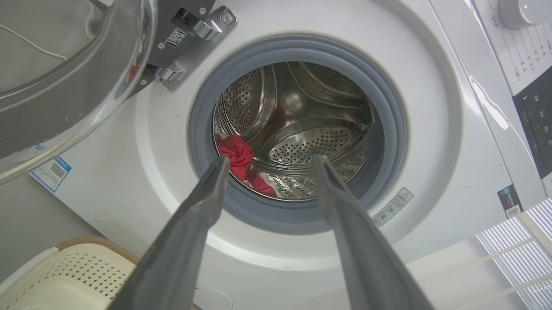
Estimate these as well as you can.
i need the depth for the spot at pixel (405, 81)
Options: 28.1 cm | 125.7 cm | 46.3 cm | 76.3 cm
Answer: 28.1 cm
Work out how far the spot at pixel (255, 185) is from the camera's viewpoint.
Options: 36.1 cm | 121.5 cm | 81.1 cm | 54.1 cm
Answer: 54.1 cm
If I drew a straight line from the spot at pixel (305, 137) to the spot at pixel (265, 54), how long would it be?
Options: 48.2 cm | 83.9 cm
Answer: 48.2 cm
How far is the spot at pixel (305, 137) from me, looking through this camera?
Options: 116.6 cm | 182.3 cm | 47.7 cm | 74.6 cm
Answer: 74.6 cm
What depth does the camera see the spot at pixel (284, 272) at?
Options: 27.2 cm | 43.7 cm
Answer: 43.7 cm
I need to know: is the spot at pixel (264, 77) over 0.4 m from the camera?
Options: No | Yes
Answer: Yes
